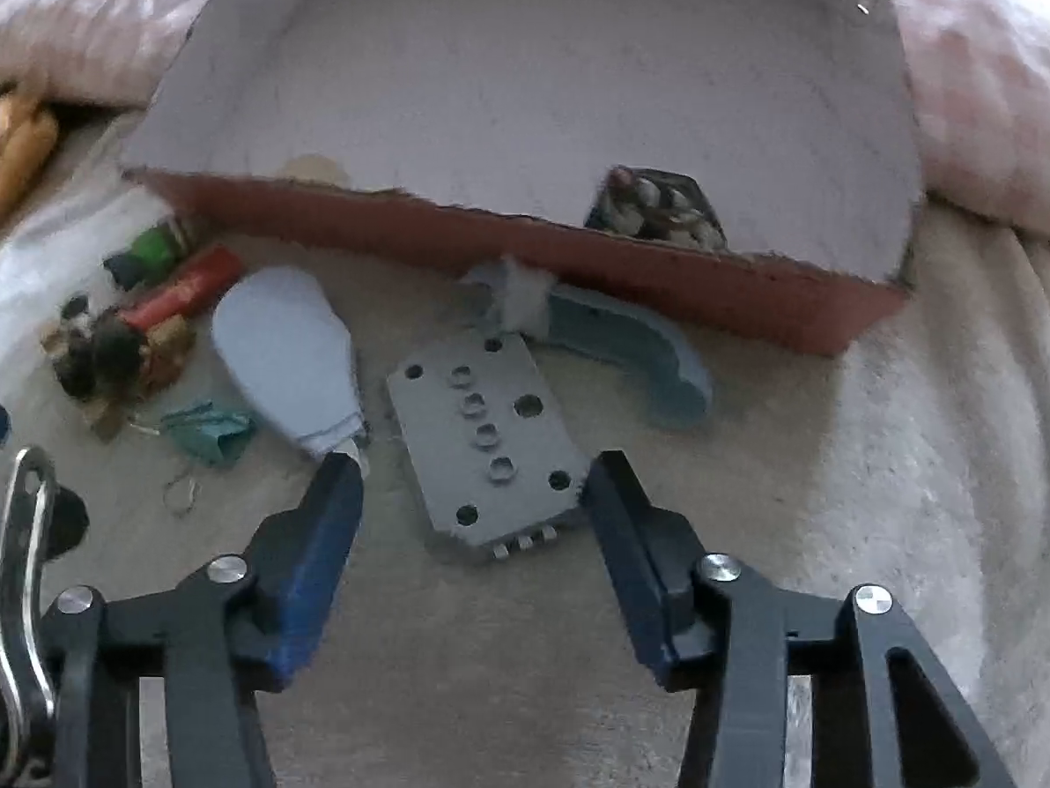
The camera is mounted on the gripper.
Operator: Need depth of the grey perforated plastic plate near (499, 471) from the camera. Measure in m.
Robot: approx. 0.128 m
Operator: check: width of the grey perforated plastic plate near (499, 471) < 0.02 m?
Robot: no
